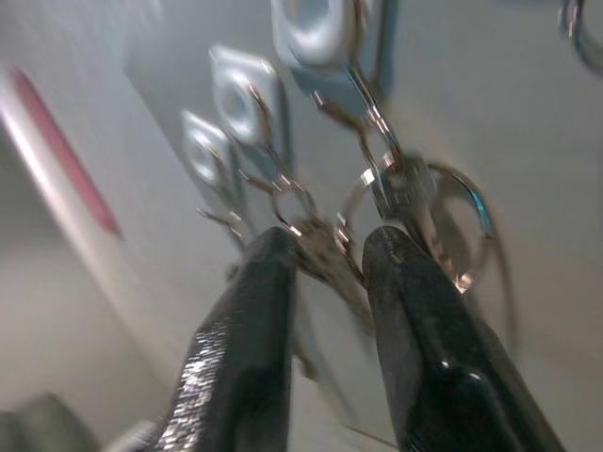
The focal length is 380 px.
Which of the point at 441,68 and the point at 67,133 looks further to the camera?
the point at 67,133

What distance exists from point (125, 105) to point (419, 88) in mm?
269

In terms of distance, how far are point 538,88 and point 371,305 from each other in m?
0.059

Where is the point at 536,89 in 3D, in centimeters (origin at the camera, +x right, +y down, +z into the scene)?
(4.7, -2.6, 7.5)

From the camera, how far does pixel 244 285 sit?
73 millimetres

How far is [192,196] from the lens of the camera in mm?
275

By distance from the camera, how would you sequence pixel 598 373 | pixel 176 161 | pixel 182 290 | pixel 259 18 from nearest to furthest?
pixel 598 373 → pixel 259 18 → pixel 176 161 → pixel 182 290

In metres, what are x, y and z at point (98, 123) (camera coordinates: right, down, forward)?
(-0.205, -0.098, 0.383)

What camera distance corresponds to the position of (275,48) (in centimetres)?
12.8

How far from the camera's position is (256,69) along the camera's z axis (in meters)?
0.142

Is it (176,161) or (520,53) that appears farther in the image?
(176,161)

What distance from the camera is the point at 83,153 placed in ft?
1.604

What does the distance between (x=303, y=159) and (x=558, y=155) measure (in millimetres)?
86

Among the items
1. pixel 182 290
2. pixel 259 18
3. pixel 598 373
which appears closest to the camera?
pixel 598 373

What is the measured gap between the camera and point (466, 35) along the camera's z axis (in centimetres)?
8.1

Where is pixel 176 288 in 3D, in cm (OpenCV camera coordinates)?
(-16.1, 8.7, 49.1)

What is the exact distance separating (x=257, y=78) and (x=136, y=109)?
177mm

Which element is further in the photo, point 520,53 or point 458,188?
point 458,188

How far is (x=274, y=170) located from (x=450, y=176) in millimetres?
83

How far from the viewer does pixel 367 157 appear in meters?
0.117

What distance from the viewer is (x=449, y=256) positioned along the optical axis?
11.2 cm

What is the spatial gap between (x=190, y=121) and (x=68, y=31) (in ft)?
0.650

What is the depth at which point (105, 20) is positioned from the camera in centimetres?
24.3
